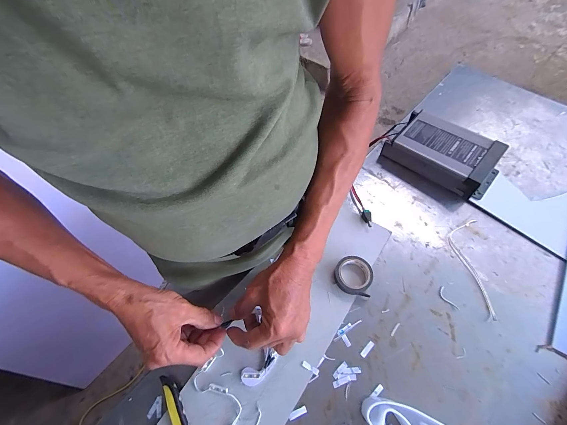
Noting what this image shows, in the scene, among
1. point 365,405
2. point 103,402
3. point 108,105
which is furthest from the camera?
point 103,402

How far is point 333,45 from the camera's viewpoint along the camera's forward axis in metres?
0.260

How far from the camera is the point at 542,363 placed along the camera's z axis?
36.4 cm

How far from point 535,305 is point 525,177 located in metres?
0.244

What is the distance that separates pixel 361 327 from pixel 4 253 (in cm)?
44.5

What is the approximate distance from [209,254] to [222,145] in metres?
0.123

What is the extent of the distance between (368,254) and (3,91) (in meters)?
0.449

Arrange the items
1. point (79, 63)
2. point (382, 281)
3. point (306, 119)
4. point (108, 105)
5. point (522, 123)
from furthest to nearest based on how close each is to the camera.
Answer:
point (522, 123) → point (382, 281) → point (306, 119) → point (108, 105) → point (79, 63)

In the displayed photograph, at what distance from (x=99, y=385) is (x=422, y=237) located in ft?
4.228

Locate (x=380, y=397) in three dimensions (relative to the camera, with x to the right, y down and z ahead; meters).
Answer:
(0.129, 0.246, 0.354)

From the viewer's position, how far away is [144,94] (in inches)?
7.21

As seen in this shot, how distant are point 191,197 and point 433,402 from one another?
15.83 inches

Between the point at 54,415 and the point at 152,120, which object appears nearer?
the point at 152,120

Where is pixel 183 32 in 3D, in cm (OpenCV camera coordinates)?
(-5.7, -10.3, 15.0)

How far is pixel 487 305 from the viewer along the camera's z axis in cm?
40.3

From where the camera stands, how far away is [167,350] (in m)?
0.285

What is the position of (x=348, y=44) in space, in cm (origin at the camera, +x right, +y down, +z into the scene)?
(6.1, -15.9, 25.0)

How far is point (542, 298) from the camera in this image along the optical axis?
406 millimetres

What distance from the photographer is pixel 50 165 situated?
0.695 feet

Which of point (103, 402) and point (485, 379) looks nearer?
point (485, 379)

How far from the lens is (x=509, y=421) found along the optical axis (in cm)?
33.9

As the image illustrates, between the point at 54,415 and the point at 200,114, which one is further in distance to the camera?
the point at 54,415

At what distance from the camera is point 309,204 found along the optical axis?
12.96 inches
